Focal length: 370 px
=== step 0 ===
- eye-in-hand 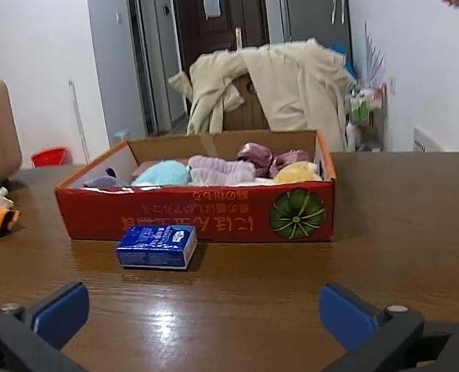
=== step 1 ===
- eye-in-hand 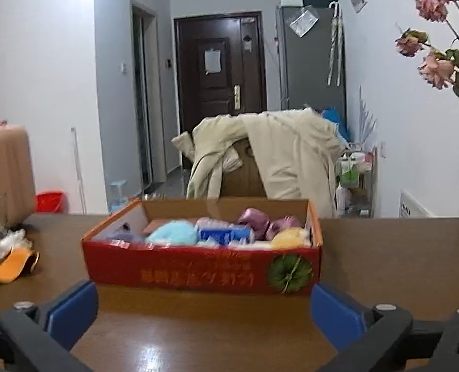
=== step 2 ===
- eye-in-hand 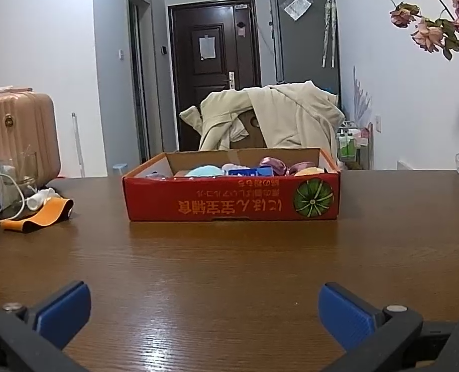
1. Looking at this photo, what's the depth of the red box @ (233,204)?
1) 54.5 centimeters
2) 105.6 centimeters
1
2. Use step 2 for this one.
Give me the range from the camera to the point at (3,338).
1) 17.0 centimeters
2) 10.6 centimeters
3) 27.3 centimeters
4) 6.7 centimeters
4
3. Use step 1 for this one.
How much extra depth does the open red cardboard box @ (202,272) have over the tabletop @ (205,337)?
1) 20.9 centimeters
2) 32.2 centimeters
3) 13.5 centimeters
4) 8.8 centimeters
4
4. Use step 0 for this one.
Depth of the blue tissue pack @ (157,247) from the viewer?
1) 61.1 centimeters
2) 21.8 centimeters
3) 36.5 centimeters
3
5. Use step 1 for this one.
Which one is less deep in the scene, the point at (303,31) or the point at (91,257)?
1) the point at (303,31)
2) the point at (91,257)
2
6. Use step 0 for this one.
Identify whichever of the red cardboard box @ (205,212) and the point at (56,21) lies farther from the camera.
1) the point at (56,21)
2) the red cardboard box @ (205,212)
1
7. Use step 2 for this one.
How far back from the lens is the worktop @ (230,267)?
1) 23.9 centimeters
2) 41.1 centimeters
2
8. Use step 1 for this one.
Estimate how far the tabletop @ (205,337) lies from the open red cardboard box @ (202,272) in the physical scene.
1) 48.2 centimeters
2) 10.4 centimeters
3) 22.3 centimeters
2
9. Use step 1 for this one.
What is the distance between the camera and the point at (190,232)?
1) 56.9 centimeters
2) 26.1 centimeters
1
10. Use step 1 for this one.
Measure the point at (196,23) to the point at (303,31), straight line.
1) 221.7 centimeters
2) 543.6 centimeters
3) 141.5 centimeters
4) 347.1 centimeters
1
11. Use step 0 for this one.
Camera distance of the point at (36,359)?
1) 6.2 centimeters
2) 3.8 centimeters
1
